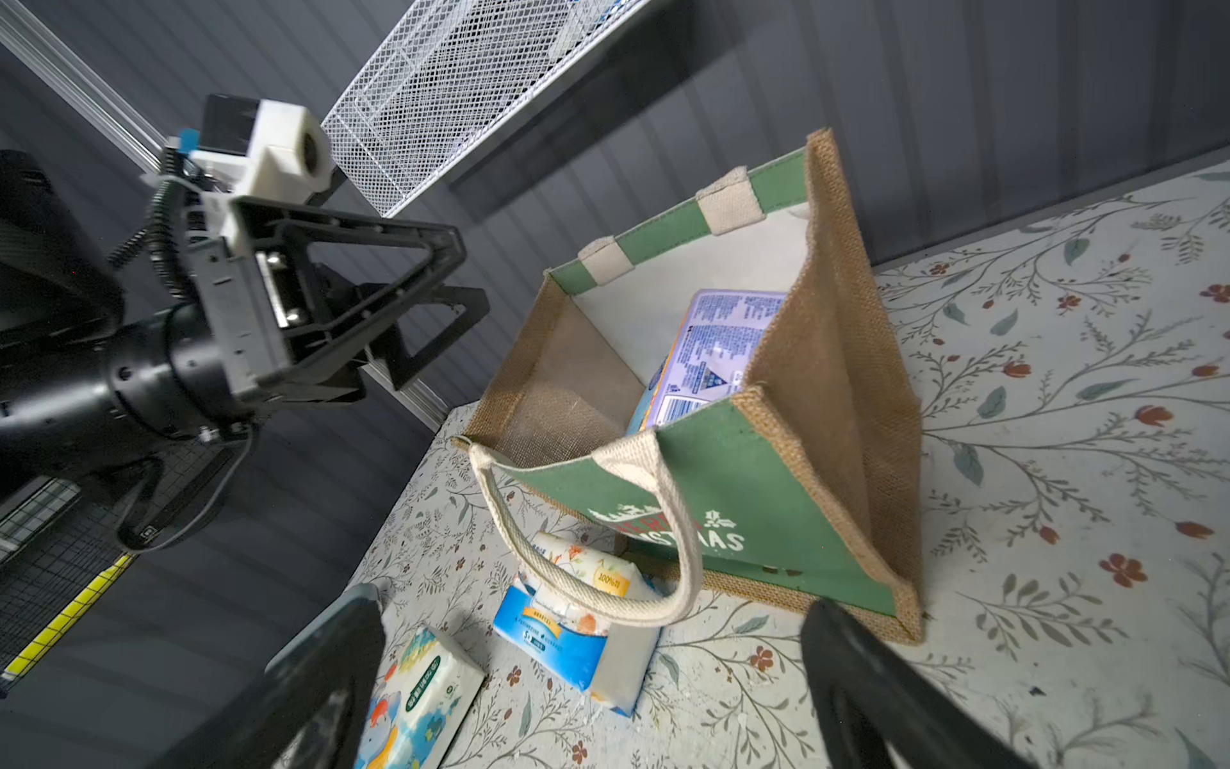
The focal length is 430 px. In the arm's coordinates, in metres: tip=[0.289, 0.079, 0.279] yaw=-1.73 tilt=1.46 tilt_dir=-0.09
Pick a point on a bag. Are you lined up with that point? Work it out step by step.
Bag: pixel (783, 473)
Where the gripper would land if lowered straight down: below the image
Error right in the image ≈ 0.045 m
Error up in the image ≈ 0.088 m
Image right, in the arm's axes = (cos(yaw), sin(yaw)) = (cos(-1.73), sin(-1.73)) = (-0.159, -0.987)
Image up, in the arm's axes = (-sin(yaw), cos(yaw)) = (0.987, -0.159)
Move = error right × image right + error up × image up = 0.045 × (-0.159, -0.987) + 0.088 × (0.987, -0.159) = (0.080, -0.058) m
Goal = tip + move = (0.289, 0.079) + (0.080, -0.058) = (0.369, 0.021) m
Distance to move = √(0.080² + (-0.058)²) = 0.099 m
Lined up (within 0.02 m)? 0.099 ≥ 0.02, so no
